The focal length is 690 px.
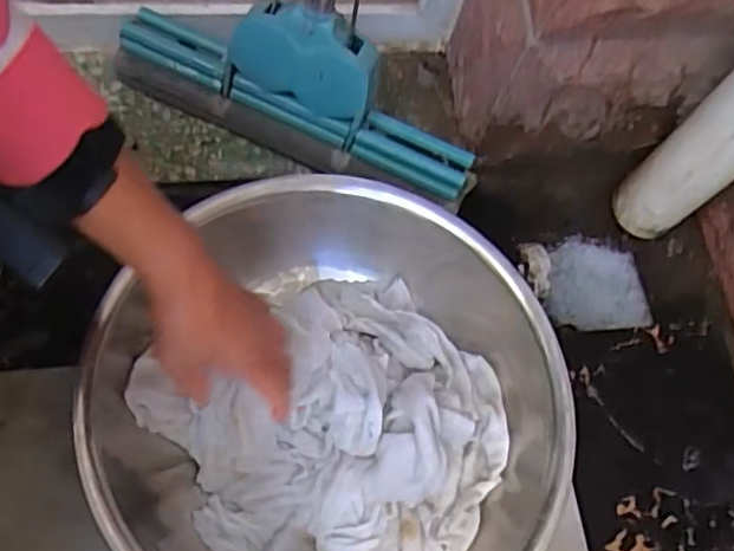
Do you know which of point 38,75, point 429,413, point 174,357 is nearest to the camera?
point 38,75

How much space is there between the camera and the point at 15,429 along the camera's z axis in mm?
591

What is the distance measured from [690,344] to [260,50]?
0.527 m

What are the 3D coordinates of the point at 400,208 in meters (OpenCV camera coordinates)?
(0.028, -0.060, 0.632)

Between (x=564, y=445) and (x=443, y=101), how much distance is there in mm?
429

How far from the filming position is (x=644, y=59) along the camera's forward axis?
652 millimetres

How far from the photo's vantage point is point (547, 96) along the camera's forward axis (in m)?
0.684

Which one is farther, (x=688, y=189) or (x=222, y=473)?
(x=688, y=189)

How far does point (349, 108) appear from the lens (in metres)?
0.660

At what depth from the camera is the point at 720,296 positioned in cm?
78.4

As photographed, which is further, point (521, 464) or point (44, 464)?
point (521, 464)

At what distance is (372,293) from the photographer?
0.684 m

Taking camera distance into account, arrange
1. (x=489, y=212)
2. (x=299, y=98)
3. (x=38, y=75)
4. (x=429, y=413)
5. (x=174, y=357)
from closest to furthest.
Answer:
(x=38, y=75)
(x=174, y=357)
(x=429, y=413)
(x=299, y=98)
(x=489, y=212)

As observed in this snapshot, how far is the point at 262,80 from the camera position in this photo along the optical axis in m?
0.666

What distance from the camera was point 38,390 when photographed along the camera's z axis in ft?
1.990

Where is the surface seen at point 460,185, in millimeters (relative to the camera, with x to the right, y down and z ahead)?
(89, -88, 685)

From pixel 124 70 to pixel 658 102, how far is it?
0.542 meters

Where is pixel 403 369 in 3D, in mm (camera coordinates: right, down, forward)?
(32, 86, 634)

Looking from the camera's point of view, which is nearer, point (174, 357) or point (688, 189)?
point (174, 357)

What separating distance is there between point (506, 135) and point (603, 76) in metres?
0.106

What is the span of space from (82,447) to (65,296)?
0.642 feet

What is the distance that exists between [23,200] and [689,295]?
0.737m

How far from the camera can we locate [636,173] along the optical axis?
77.4 cm
